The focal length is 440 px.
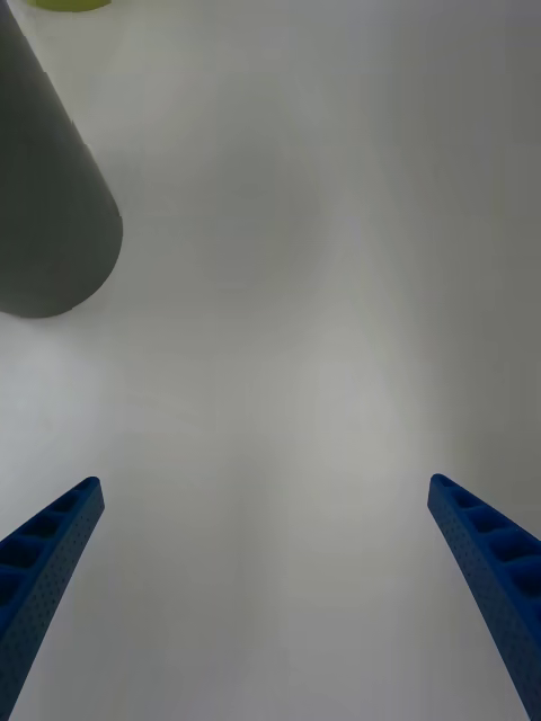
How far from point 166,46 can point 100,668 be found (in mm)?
583

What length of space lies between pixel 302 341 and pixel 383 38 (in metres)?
0.327

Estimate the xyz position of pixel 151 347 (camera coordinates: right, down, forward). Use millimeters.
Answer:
(-105, -14, 398)

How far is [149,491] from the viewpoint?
14.88 inches

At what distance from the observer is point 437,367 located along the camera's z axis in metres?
0.390

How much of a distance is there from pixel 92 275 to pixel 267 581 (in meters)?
0.301

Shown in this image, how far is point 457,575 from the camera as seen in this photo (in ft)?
1.194

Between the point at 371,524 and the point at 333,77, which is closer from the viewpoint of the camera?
the point at 371,524

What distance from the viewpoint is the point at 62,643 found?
362 millimetres

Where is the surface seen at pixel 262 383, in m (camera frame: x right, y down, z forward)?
(-0.006, 0.018, 0.390)

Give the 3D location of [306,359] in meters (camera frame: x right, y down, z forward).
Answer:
(0.033, -0.003, 0.392)

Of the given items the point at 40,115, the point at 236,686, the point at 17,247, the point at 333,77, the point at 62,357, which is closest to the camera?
the point at 40,115

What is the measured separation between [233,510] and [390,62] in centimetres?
45.9

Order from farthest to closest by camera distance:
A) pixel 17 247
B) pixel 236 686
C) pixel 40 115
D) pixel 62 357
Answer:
pixel 62 357 > pixel 236 686 > pixel 17 247 > pixel 40 115

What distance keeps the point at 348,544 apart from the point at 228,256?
274mm

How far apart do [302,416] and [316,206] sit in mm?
197

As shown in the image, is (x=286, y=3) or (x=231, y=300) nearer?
(x=231, y=300)

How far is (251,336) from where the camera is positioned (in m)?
0.397

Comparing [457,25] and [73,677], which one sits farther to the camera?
[457,25]

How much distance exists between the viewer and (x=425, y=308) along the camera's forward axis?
39.9cm

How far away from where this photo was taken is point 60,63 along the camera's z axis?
45.2 cm

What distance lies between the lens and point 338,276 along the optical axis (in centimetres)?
40.5

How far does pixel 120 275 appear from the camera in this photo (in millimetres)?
411
